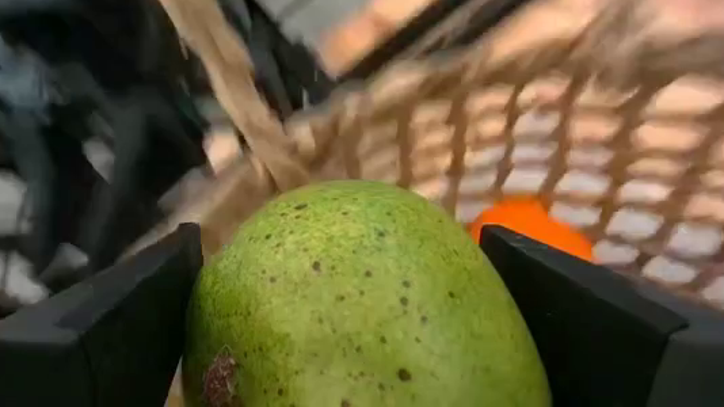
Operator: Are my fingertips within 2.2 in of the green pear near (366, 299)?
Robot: Yes
